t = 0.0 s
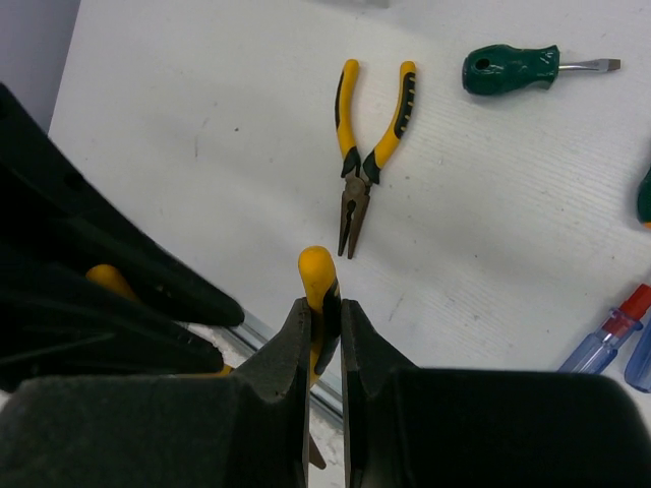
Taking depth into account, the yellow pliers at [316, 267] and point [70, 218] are 9.2 centimeters apart.
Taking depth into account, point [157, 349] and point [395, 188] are 23.6 centimeters apart.
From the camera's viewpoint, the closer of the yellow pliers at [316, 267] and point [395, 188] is the yellow pliers at [316, 267].
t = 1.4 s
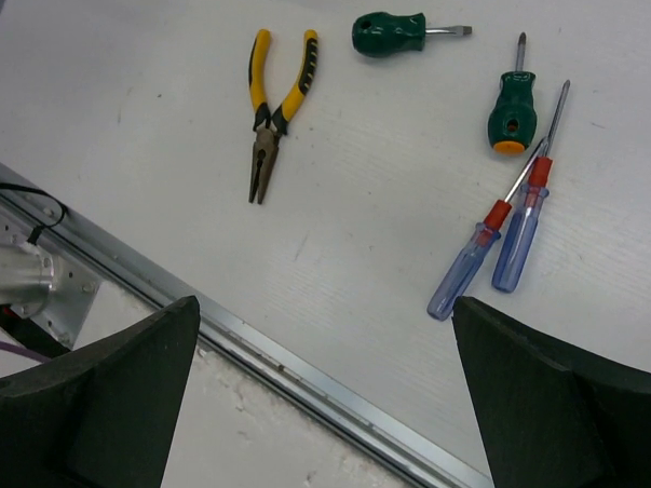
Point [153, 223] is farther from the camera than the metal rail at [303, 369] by 6.7 centimeters.
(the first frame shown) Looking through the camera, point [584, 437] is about 3.1 centimeters away.
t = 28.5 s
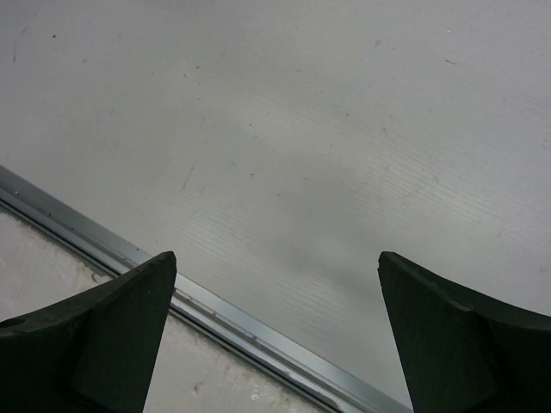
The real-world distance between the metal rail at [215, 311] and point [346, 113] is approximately 21.3 centimeters.
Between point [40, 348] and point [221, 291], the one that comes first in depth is point [40, 348].
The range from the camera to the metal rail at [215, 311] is 31.1 centimeters.
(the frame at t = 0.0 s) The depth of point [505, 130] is 29.1 centimeters.
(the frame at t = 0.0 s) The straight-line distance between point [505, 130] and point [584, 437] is 29.9 centimeters.
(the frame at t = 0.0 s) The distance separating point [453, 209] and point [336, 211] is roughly 10.0 centimeters.
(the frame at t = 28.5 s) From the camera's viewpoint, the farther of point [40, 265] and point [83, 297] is point [40, 265].
